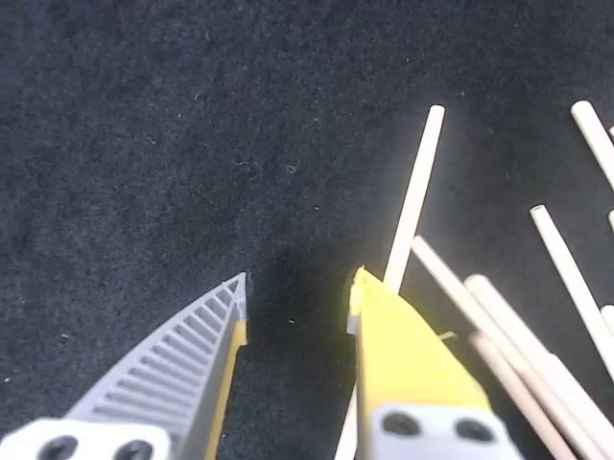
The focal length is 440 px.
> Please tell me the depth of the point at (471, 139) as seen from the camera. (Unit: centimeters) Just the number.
14.7
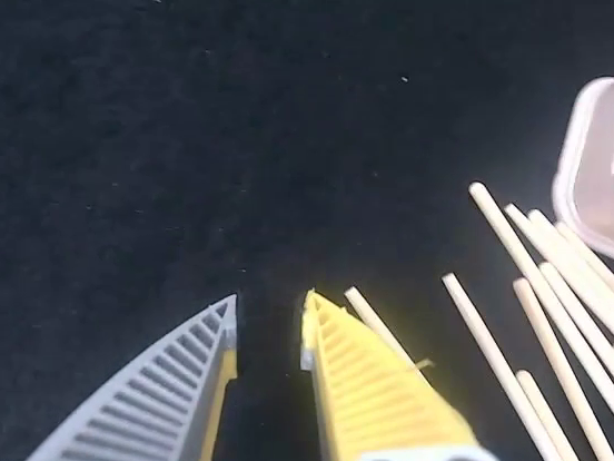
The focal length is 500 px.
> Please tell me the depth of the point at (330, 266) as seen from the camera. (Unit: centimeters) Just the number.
17.9
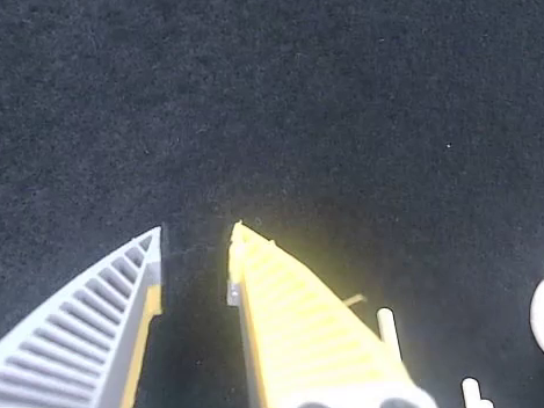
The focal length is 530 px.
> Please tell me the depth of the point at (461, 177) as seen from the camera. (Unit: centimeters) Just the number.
22.5
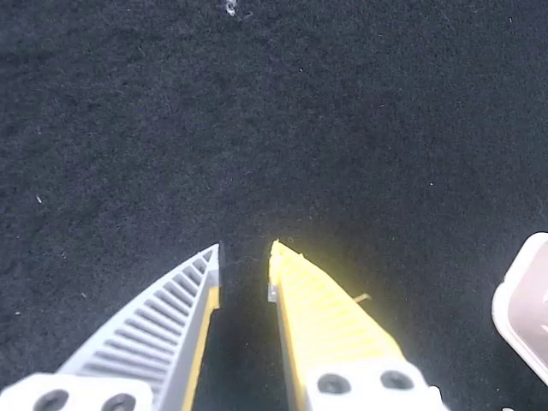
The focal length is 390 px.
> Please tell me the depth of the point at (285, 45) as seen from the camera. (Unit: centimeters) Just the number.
19.9
